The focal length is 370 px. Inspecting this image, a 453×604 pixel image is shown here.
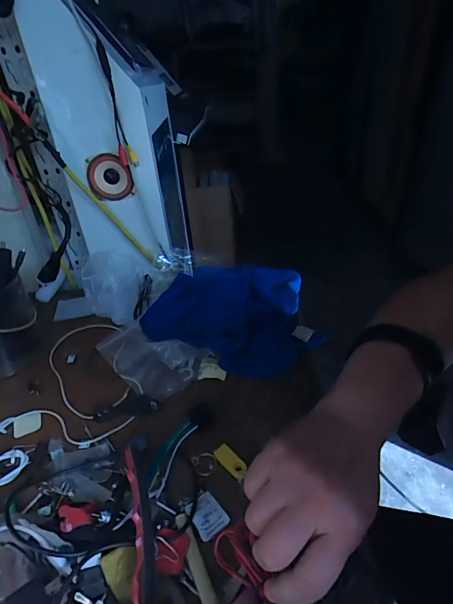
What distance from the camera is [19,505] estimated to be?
36.0 cm

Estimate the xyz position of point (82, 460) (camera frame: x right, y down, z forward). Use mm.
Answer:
(-154, 169, 395)

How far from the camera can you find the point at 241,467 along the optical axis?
1.226 feet

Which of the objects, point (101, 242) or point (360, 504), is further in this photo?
point (101, 242)

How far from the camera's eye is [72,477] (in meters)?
0.377

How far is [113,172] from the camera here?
627 mm

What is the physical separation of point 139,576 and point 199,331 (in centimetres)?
29.3

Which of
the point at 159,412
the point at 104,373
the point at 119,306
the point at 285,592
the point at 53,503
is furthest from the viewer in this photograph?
the point at 119,306

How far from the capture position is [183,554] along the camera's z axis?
308 millimetres

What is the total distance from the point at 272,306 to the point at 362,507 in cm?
35.1

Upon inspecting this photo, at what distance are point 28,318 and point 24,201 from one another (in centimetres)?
23.3

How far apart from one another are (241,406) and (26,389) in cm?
29.4

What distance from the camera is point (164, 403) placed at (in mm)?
453

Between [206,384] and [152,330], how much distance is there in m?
0.118

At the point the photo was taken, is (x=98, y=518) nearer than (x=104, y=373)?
Yes

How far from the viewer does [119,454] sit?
40.0 centimetres

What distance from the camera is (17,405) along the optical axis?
476 millimetres

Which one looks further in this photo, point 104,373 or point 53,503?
point 104,373

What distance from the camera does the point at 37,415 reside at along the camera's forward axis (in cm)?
45.0

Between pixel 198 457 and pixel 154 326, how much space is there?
0.205m

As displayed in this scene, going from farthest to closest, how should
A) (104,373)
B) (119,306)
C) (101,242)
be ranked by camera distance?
(101,242), (119,306), (104,373)

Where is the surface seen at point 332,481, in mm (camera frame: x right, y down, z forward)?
(64, 108, 221)

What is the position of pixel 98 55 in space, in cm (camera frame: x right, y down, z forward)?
(-18.2, -35.0, 52.6)
